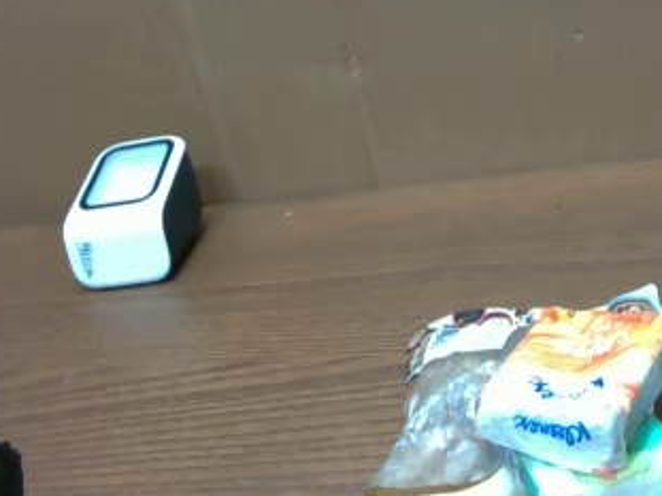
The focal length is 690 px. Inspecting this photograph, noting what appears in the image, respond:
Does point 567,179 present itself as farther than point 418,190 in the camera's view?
No

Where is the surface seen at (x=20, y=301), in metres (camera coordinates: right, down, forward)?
(-0.266, 0.045, 0.612)

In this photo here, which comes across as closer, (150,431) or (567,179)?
(150,431)

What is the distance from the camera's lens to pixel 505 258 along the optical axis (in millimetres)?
486

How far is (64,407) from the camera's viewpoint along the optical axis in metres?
0.455

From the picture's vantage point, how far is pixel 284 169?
2.191 feet

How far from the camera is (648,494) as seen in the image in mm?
222

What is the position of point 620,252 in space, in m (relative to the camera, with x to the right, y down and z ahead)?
(0.197, 0.003, 0.459)

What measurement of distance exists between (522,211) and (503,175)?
7.9 centimetres

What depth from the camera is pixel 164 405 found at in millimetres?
432

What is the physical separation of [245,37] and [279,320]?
0.271 metres

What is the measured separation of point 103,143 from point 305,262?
28.8 cm

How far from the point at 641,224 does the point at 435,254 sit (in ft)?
0.493

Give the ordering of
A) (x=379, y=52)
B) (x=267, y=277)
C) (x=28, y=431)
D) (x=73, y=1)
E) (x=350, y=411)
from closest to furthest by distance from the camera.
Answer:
(x=350, y=411) < (x=28, y=431) < (x=267, y=277) < (x=379, y=52) < (x=73, y=1)

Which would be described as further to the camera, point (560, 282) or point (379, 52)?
point (379, 52)

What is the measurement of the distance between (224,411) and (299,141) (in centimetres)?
30.8

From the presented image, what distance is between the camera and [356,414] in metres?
0.382

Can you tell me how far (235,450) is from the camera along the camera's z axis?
1.252 feet

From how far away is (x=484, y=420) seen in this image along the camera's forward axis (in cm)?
23.8

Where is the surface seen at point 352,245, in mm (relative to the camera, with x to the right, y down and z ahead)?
(18, -2, 557)

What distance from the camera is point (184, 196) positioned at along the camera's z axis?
0.609 m

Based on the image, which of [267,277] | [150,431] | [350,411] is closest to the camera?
[350,411]

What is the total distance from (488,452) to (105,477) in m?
0.217
